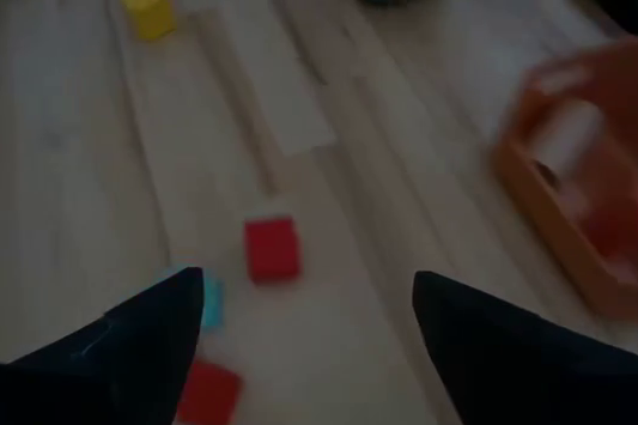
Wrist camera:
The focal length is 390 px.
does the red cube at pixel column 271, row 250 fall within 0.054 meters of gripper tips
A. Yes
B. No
B. No
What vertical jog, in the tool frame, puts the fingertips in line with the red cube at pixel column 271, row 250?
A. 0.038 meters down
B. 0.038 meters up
A. 0.038 meters down
